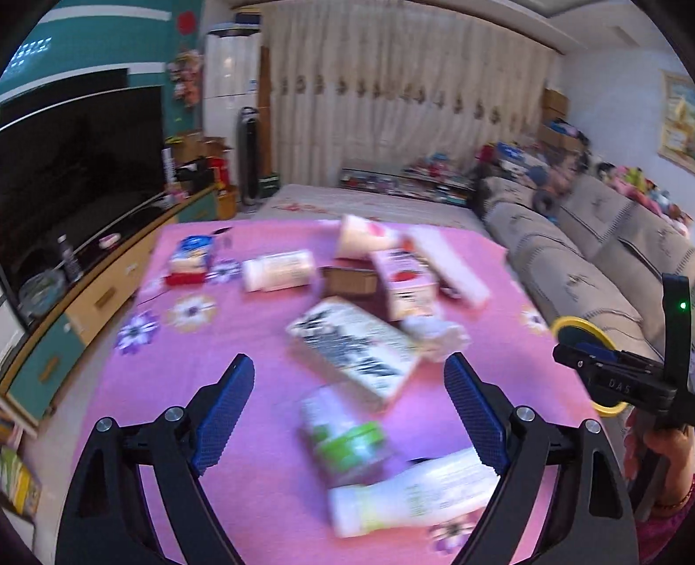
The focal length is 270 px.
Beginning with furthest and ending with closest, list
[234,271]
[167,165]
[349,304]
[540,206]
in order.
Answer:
[540,206] > [167,165] > [234,271] > [349,304]

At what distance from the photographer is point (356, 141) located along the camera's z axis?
2590 mm

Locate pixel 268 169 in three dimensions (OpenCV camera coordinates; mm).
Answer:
(-825, -1195, 2593)

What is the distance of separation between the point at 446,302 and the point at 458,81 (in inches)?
109.04

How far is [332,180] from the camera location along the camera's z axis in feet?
9.062

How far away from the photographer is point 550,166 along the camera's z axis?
1810 millimetres

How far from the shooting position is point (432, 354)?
248mm

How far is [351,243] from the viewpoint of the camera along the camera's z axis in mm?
376

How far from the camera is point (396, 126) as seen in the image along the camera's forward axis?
243.5 centimetres

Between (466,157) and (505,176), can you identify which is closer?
(505,176)

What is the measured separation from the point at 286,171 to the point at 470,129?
2007mm

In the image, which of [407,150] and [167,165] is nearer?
[167,165]

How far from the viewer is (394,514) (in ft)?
0.397

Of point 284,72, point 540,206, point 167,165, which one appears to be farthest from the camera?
point 284,72

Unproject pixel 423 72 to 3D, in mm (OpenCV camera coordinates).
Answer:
(752, -2075, 2004)

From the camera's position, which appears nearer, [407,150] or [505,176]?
[505,176]

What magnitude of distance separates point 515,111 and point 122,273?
3.556 meters

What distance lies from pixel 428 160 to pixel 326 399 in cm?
285.8

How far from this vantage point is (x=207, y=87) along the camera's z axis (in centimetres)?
169.6

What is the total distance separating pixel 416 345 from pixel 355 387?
2.86 inches

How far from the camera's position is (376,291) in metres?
0.301

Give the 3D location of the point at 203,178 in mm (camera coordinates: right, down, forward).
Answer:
(-1100, -804, 1759)

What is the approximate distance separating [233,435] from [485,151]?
9.463 ft
